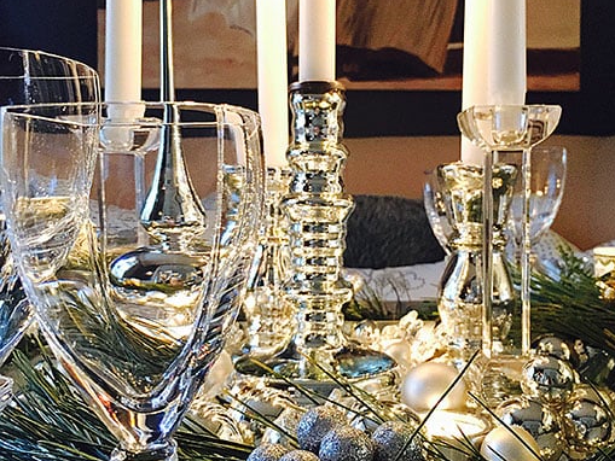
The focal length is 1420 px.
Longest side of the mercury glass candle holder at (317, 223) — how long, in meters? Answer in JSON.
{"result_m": 0.18}
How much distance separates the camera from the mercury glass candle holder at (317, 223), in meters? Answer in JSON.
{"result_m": 0.86}
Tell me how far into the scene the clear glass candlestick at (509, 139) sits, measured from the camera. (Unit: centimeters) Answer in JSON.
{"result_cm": 81}
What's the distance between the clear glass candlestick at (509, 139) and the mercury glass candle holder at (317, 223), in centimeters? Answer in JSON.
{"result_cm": 13}
